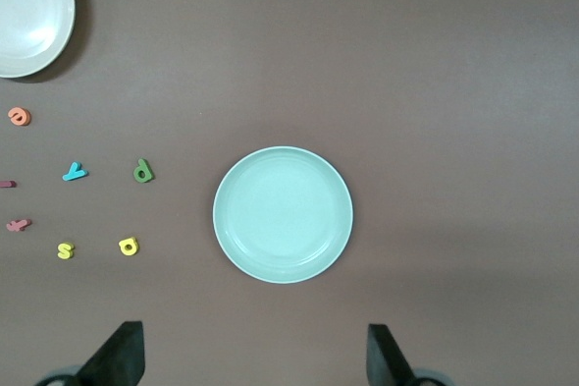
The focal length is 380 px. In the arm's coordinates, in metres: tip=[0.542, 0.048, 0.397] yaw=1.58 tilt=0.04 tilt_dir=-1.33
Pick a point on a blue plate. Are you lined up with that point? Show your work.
Blue plate: at (283, 214)
Where the gripper would land: (285, 200)
Gap right in the image ≈ -0.005 m
Gap up in the image ≈ -0.020 m
Image right, in the arm's axes = (cos(yaw), sin(yaw)) = (cos(1.58), sin(1.58)) = (-0.009, 1.000)
Image up, in the arm's axes = (-sin(yaw), cos(yaw)) = (-1.000, -0.009)
Move = gap right × image right + gap up × image up = -0.005 × (-0.009, 1.000) + (-0.020) × (-1.000, -0.009) = (0.020, -0.005) m
Target = tip + move = (0.542, 0.048) + (0.020, -0.005) = (0.562, 0.043) m
Length of the move = √(0.020² + (-0.005)²) = 0.021 m
Lined up (within 0.02 m)? 0.021 ≥ 0.02, so no
